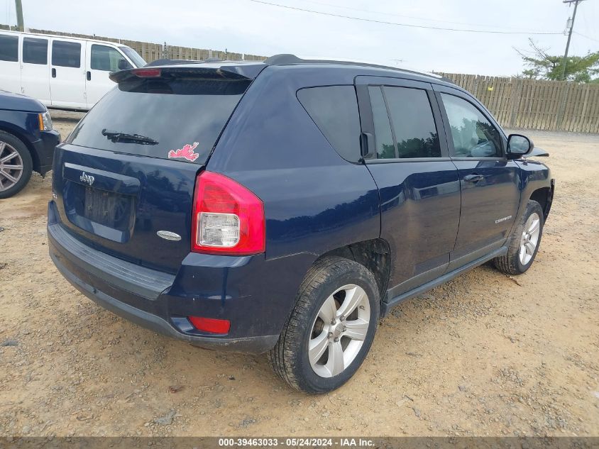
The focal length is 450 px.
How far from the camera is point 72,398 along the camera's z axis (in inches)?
97.2

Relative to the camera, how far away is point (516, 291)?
424 cm

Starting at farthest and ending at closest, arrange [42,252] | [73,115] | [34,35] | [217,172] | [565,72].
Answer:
[565,72]
[73,115]
[34,35]
[42,252]
[217,172]

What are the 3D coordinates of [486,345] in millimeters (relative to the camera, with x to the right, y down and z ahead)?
(1366, 881, 3274)

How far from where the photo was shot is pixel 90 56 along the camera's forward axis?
11098 millimetres

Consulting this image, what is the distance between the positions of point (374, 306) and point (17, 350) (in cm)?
227

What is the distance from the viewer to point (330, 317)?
98.9 inches

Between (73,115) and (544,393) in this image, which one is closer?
(544,393)

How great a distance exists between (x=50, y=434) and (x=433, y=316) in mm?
2768

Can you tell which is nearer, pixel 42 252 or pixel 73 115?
pixel 42 252

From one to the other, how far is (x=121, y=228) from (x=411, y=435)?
6.10ft

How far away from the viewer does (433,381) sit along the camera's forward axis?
9.26 feet

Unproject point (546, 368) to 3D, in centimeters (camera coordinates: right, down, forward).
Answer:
(167, 98, 303)

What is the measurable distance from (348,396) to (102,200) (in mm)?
1782

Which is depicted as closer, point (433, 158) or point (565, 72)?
point (433, 158)

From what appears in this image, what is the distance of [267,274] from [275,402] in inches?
35.4

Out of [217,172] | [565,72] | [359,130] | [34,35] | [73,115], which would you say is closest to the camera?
[217,172]

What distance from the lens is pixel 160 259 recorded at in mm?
2165

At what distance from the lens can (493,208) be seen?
3.70 metres

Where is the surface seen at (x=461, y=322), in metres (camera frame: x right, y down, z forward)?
(1.30, 0.79, 3.60)

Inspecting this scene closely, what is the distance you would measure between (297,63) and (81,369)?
222cm

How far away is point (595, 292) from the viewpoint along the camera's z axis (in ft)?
14.1

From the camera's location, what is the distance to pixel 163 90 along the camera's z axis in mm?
2481
